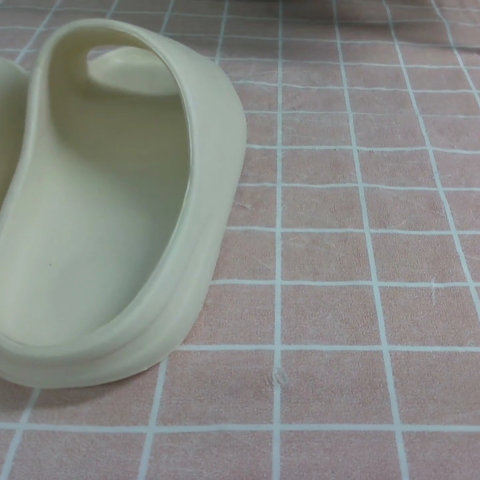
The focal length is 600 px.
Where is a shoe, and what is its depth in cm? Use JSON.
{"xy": [98, 265], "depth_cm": 27.7}
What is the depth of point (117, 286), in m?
0.27
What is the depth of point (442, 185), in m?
0.37
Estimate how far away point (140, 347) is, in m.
0.24
